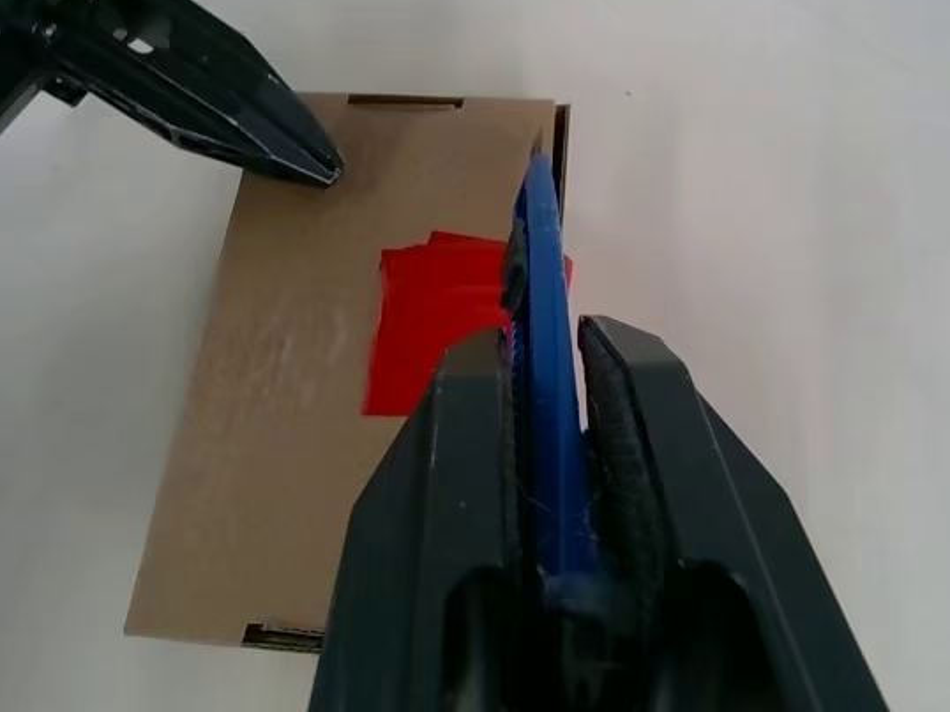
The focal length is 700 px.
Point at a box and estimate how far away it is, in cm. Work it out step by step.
Pixel: (278, 451)
Edges: (160, 637), (449, 99)
Span in the image = √((449 - 160)² + (637 - 99)²) = 611 px
Real span ≈ 15.0 cm
Distance = focal length · real span / span in the image = 700 · 15.0 / 611 = 17.2 cm
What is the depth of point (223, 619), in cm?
14.3
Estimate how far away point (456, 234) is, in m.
0.181
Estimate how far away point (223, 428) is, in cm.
16.2
